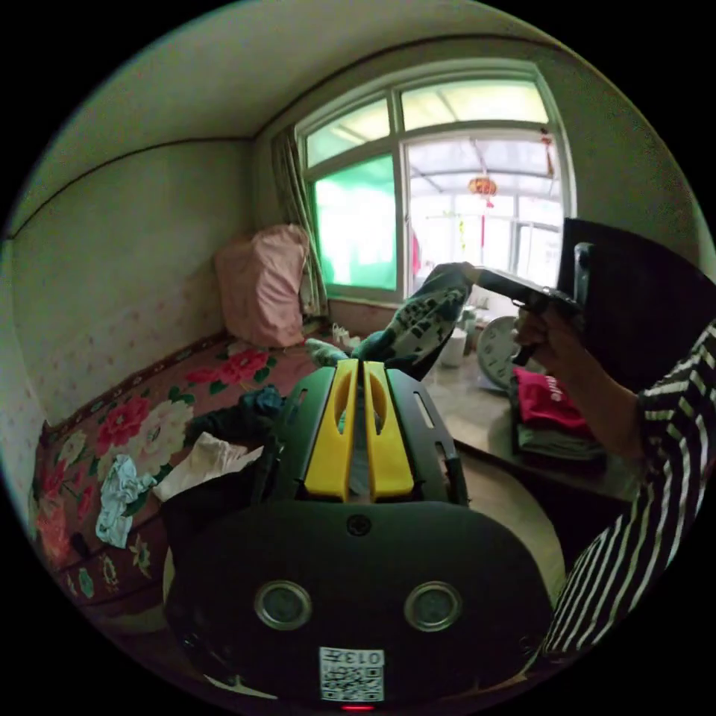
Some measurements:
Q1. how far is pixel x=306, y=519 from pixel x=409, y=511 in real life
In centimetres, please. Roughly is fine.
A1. 3 cm

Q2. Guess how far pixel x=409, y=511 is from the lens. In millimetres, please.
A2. 50 mm

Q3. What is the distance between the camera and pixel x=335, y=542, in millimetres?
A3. 42 mm

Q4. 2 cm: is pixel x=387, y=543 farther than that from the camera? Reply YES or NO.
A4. YES

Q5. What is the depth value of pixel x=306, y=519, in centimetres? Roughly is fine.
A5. 5 cm

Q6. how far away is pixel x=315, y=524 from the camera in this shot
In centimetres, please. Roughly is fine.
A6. 5 cm

